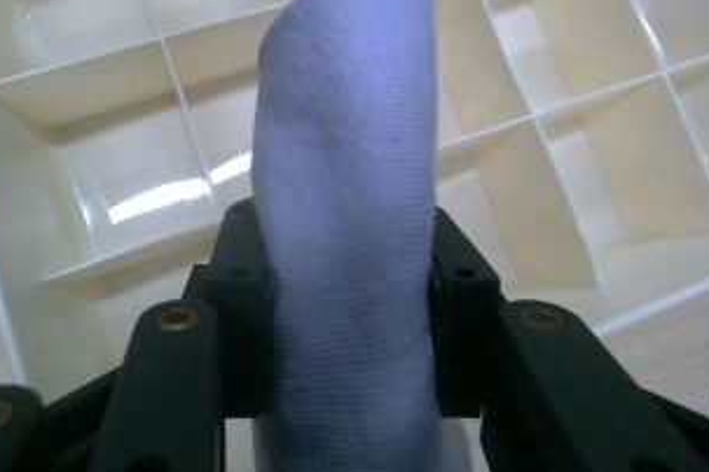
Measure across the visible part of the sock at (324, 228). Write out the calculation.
Physical size ≈ 2.8 cm
Edges: (263, 232), (431, 222)
Size in the image = √((431 - 263)² + (232 - 222)²) = 168 px
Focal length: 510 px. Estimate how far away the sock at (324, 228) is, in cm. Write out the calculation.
Distance from the camera = focal length × physical size / size in the image = 510 × 2.8 / 168 = 8.5 cm
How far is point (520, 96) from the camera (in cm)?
17.9
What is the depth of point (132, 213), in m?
0.201
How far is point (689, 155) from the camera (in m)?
0.187
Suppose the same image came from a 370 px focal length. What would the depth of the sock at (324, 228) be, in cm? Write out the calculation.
Distance from the camera = focal length × physical size / size in the image = 370 × 2.8 / 168 = 6.2 cm
